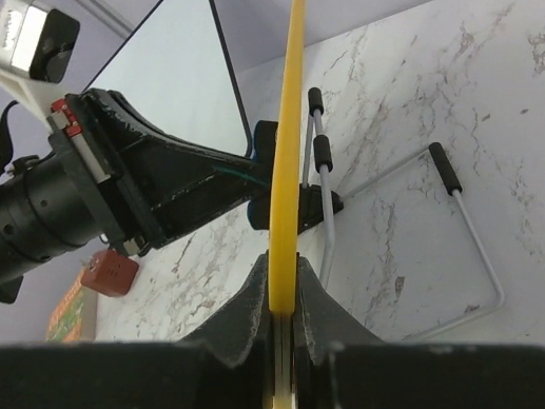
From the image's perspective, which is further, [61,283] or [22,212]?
[61,283]

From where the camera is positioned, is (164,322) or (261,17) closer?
(164,322)

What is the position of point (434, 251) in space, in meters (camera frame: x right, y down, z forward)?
(0.111, 0.032, 0.278)

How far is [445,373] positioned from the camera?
3.2cm

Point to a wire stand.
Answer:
[475, 233]

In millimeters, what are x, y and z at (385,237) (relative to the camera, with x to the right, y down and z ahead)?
(88, 26, 318)

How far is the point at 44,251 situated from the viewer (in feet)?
0.835

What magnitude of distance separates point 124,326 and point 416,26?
1.762 ft

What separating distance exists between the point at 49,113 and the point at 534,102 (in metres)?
0.312

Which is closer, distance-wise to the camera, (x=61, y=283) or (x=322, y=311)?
(x=322, y=311)

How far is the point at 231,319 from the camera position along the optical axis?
88mm

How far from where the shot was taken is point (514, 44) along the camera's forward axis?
1.061 ft

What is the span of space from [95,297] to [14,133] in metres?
0.355

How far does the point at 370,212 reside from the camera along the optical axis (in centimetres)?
34.5

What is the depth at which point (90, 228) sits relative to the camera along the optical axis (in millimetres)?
253

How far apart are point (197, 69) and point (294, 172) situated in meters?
0.527

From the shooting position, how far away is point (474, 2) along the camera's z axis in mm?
391

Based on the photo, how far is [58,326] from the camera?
0.742m
